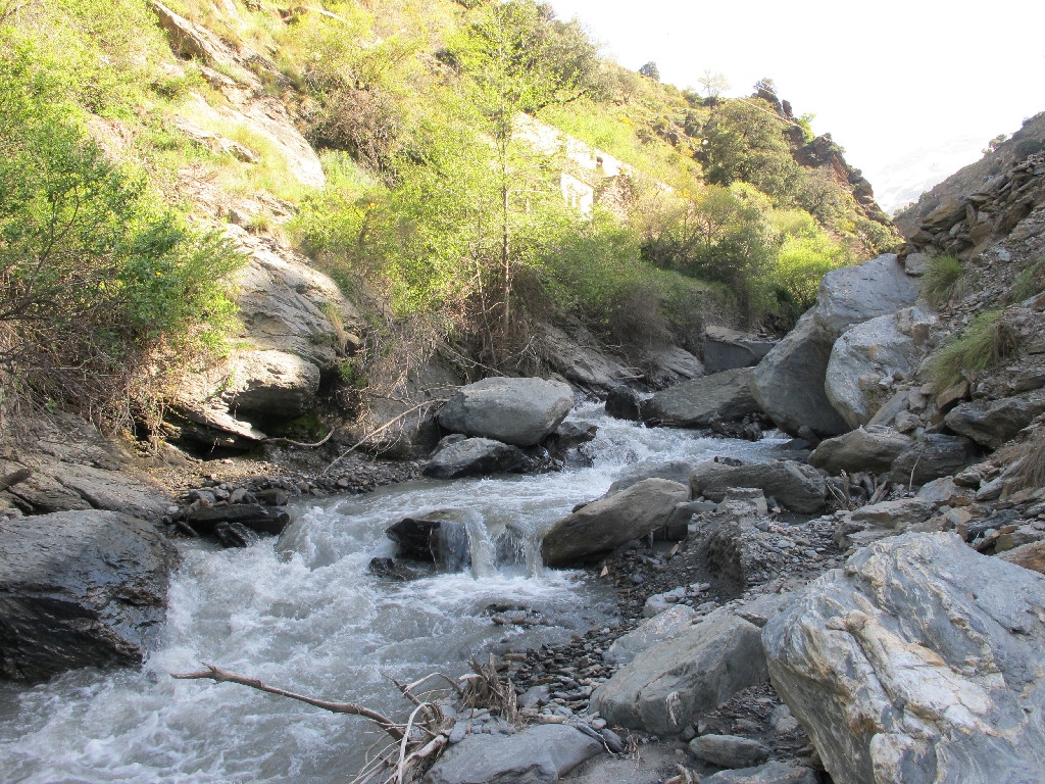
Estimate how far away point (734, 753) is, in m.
3.02
